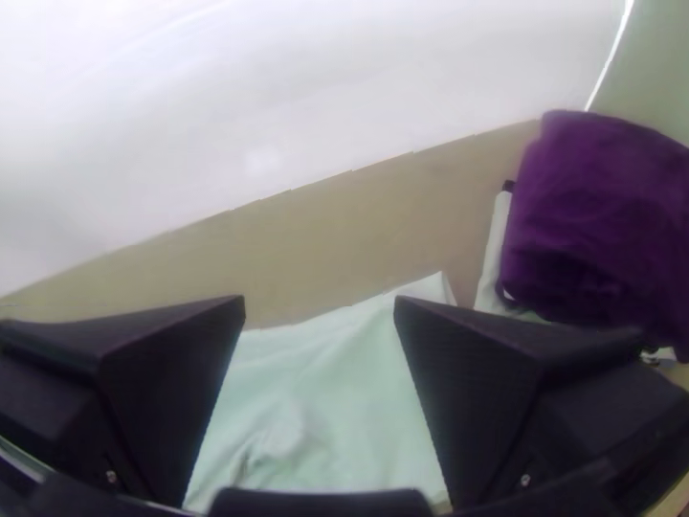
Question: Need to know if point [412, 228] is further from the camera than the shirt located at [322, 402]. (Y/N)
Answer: Y

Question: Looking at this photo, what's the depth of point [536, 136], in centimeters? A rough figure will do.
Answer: 42 centimeters

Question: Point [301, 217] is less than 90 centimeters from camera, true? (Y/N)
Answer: Y

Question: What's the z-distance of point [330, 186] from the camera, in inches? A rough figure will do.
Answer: 17 inches

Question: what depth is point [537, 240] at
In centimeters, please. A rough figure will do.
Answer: 21 centimeters

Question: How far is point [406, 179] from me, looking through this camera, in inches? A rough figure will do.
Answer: 16 inches

